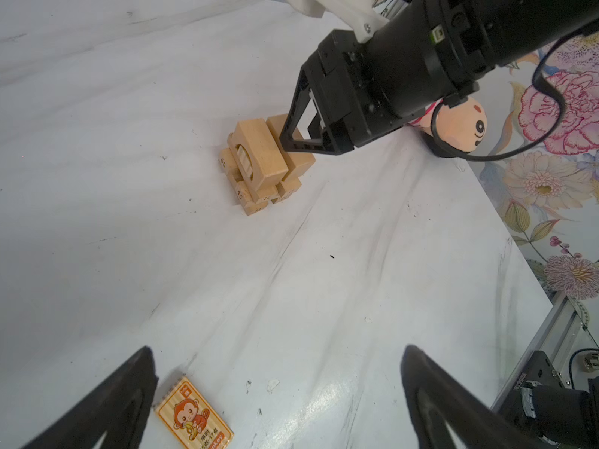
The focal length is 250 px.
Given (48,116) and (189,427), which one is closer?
(189,427)

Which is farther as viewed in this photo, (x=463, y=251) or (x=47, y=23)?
(x=463, y=251)

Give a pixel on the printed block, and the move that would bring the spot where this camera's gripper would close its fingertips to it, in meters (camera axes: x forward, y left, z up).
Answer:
(194,417), offset (0.098, 0.074, -0.092)

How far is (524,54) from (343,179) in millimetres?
256

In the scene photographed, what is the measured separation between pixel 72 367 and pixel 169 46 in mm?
347

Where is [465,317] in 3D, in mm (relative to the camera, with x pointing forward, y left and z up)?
(411, -252, -132)

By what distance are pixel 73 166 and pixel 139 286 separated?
0.124 metres

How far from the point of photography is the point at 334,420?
0.856 feet

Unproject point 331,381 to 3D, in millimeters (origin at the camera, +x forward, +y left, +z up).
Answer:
(273, -32, -154)

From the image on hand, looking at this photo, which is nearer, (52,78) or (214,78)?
(52,78)

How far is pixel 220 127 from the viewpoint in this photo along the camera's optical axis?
310mm

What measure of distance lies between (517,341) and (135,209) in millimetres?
593

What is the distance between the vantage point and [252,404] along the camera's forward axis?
0.751 feet

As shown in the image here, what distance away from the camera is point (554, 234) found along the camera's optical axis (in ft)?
1.911

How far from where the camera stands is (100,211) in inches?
8.55

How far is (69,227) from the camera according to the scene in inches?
7.96

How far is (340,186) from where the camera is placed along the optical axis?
14.84 inches

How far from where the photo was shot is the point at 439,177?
1.694ft
